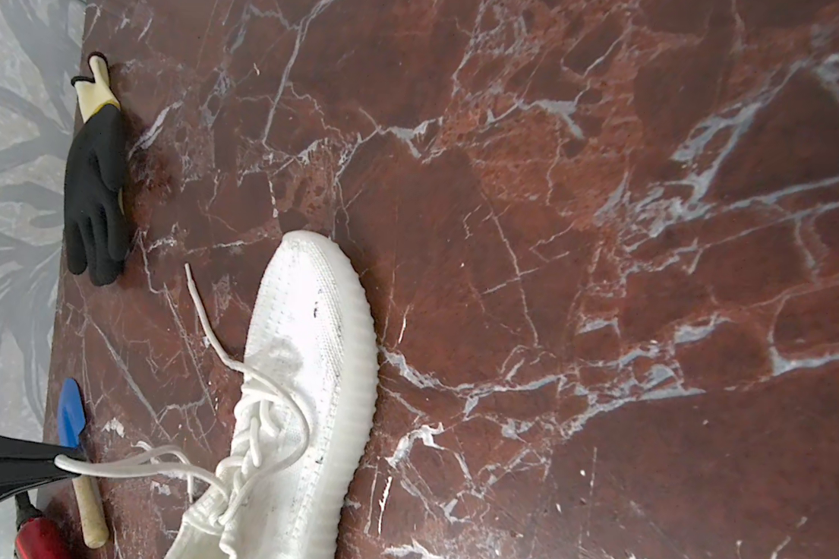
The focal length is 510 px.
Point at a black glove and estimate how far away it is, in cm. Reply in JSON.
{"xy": [99, 237], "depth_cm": 53.0}
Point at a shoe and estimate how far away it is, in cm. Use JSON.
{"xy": [250, 557], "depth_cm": 28.6}
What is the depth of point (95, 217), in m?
0.532
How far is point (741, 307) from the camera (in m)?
0.186
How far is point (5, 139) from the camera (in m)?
0.664
